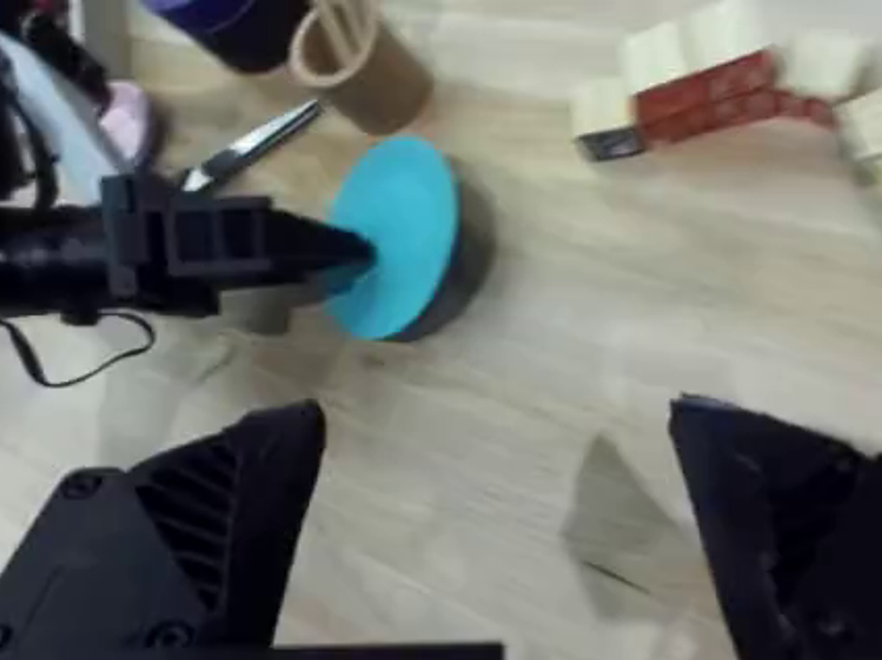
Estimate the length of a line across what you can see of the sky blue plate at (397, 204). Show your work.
Physical size: about 11.5 cm
Edges: (390, 337), (395, 138)
Size in pixels = sqrt((395 - 390)^2 + (337 - 138)^2) = 199 px
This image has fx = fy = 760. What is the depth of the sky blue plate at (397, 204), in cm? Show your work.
Depth = focal length * physical size / size in pixels = 760 * 11.5 / 199 = 43.9 cm
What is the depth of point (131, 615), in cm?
11.9
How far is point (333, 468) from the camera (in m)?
0.431
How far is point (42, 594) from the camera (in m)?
0.124
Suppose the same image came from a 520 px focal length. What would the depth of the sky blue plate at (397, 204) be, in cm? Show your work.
Depth = focal length * physical size / size in pixels = 520 * 11.5 / 199 = 30.1 cm
